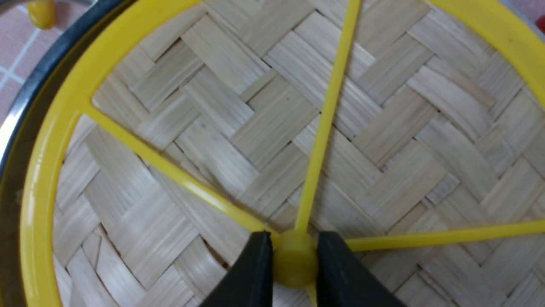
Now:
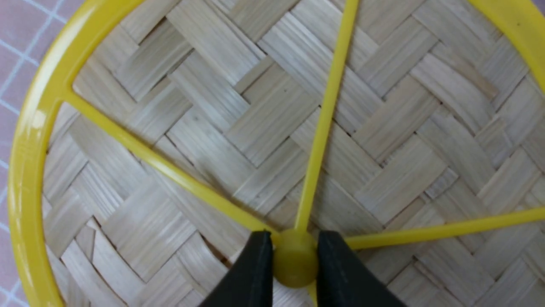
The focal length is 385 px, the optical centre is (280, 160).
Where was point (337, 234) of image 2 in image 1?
on the gripper
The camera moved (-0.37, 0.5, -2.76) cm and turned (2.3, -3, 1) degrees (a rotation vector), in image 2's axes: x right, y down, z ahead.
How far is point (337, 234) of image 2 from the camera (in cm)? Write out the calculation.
Match in image 1: it moves with the camera, so can't triangulate
Depth by eye ≈ 11.2 cm
